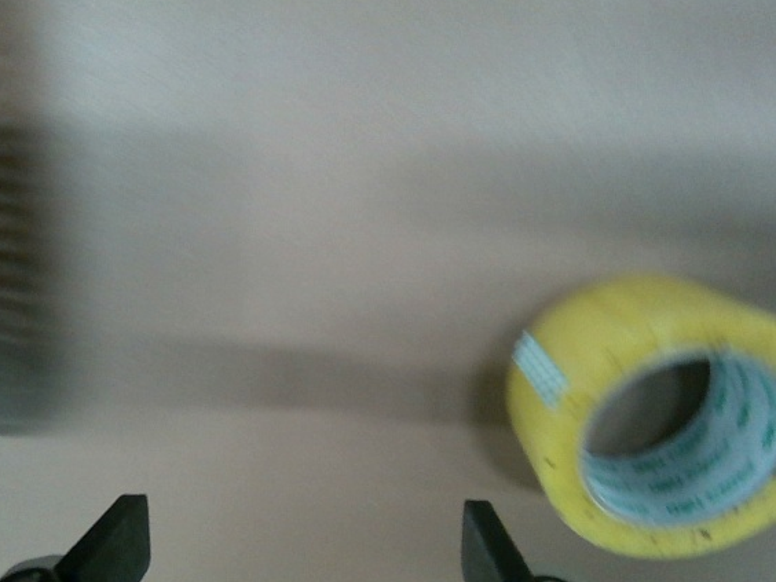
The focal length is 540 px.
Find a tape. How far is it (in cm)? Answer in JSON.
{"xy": [663, 436], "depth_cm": 25.4}
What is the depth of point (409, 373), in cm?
24.7
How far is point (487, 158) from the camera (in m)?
0.21
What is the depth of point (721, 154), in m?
0.21
